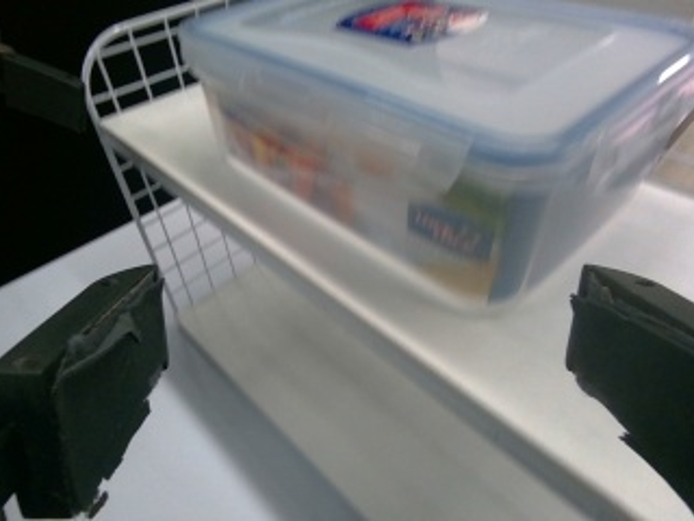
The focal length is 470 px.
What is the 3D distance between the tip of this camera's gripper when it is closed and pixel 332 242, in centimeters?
8.7

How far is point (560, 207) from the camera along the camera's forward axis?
0.142 metres

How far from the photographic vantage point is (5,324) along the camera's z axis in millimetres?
447

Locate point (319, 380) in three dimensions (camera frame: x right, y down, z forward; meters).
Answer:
(-0.022, 0.094, 0.366)

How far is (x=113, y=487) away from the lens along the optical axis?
1.067 ft

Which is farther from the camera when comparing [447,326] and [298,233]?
[298,233]

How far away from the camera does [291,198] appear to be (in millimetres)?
215

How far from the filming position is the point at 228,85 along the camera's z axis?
19.7 cm

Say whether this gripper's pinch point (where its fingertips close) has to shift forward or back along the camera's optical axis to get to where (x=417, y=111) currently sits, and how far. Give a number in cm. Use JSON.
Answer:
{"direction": "forward", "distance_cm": 2.2}

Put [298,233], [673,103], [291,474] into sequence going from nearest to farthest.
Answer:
[673,103]
[298,233]
[291,474]

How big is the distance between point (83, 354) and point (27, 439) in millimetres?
13

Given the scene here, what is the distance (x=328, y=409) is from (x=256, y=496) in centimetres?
7.6

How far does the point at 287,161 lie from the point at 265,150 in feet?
0.055

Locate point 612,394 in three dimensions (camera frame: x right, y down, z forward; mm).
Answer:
(46, 23, 84)

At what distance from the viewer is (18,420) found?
0.061 m

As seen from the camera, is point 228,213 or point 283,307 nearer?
point 228,213

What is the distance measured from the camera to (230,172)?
0.797ft

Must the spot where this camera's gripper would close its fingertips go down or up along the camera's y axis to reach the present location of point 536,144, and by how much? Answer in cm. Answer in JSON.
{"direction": "up", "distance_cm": 3.8}

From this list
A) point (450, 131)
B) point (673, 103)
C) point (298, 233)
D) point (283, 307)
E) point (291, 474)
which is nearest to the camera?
point (450, 131)

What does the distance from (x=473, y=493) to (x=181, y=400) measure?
23.1cm

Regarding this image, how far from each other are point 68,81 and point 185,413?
0.256 metres

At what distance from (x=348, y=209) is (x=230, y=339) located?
25.3 cm

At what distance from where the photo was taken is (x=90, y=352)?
0.069 metres

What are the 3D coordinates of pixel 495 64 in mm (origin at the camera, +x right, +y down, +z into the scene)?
(48, -64, 156)

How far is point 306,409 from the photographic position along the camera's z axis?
347 millimetres

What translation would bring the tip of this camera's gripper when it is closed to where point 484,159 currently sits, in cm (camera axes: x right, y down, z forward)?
(3.1, -3.4, 1.0)

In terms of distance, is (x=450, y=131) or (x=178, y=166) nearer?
(x=450, y=131)
